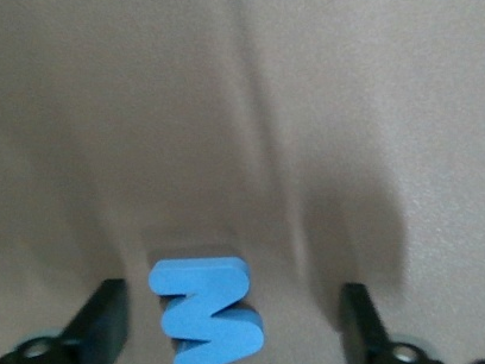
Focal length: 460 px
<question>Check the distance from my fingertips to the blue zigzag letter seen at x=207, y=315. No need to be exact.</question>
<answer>Distance from the fingertips to the blue zigzag letter seen at x=207, y=315: 2 centimetres.</answer>
